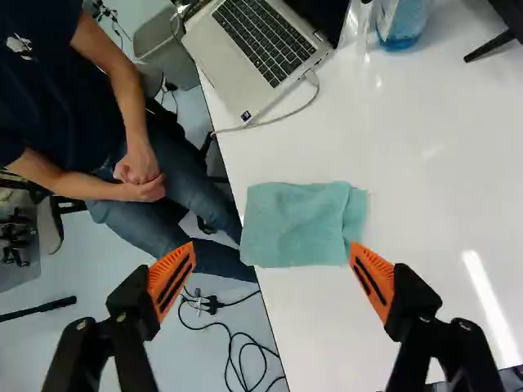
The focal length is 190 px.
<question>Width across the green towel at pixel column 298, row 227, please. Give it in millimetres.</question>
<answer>The green towel at pixel column 298, row 227 has a width of 131 mm.</answer>
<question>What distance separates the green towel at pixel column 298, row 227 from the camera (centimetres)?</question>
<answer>Relative to the camera, the green towel at pixel column 298, row 227 sits at a depth of 29.6 cm.</answer>
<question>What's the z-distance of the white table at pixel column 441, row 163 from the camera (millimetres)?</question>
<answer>From the lens, the white table at pixel column 441, row 163 is about 286 mm away.</answer>
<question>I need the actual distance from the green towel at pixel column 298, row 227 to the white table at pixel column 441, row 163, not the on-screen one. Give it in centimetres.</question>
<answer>Measured in 3D, the distance from the green towel at pixel column 298, row 227 to the white table at pixel column 441, row 163 is 23.3 cm.</answer>
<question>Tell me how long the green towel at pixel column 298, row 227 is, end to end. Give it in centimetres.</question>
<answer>Along its longest axis, the green towel at pixel column 298, row 227 measures 19.6 cm.</answer>
